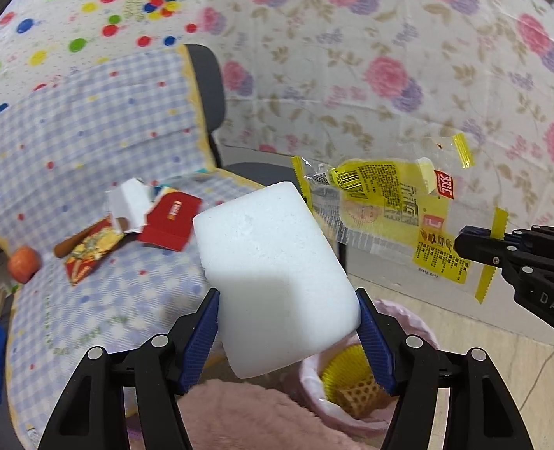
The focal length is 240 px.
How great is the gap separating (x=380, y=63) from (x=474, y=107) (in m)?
0.250

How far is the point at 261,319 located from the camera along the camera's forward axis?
10.3cm

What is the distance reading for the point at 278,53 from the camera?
57.3cm

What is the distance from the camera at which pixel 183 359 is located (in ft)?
0.208

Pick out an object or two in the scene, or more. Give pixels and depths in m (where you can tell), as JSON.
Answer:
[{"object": "apple", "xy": [22, 263]}, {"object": "white foam block", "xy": [274, 279], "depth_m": 0.113}, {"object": "red box", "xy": [171, 221], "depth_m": 0.341}, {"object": "checked blue cover", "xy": [109, 154], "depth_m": 0.399}, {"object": "wrapper", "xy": [391, 221], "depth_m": 0.197}, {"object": "pink-lined bin", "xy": [366, 404], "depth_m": 0.375}]

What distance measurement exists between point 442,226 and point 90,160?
1.866ft

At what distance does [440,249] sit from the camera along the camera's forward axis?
0.158 metres

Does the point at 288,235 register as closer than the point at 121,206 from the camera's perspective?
Yes

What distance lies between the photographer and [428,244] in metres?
0.169

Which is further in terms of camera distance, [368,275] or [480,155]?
[368,275]

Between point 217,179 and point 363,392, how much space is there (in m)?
0.560

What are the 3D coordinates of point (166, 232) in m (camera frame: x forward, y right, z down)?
(0.319, -0.158, 0.010)

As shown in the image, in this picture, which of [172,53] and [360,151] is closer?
[172,53]

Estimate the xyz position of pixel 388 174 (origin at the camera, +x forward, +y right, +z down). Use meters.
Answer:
(0.179, 0.090, -0.042)

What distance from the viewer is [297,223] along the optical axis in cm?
13.0

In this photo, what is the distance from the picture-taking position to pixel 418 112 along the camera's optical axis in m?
0.458

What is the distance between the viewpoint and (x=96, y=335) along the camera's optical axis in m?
0.187

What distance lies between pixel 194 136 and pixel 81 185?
0.954ft
